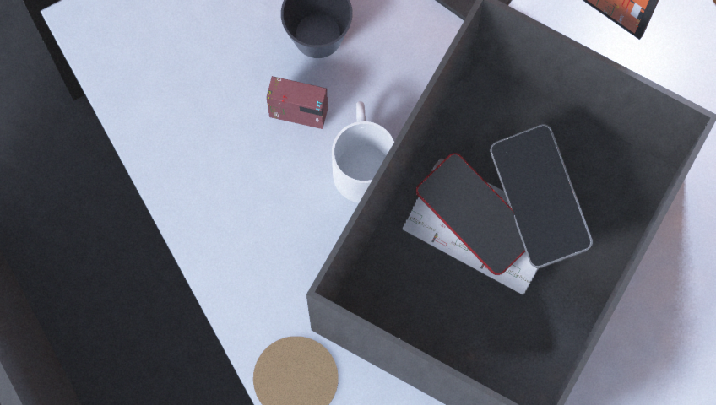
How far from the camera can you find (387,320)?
7.327ft

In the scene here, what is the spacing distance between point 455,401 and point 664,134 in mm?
400

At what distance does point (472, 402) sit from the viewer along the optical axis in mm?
2096

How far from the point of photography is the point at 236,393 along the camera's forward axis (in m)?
2.883

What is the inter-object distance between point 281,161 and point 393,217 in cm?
15.4

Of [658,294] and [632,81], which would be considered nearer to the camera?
[632,81]

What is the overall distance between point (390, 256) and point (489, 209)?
0.485ft

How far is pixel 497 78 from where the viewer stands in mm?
2307

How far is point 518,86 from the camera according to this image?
7.561 ft

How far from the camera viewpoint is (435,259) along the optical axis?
225.1 cm

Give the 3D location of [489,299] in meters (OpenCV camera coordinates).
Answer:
(0.158, 0.116, 2.239)

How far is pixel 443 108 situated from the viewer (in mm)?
2289

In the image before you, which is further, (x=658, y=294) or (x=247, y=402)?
(x=247, y=402)

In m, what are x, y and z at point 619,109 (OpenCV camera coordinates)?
(0.308, -0.110, 2.197)

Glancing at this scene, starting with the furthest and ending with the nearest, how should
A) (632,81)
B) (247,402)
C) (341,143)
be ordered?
(247,402) > (341,143) > (632,81)

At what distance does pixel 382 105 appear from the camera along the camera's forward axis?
7.552 ft

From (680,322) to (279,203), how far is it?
0.506 m

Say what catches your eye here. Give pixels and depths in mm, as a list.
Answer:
- cup (317, 24): 2323 mm
- box (297, 102): 2216 mm
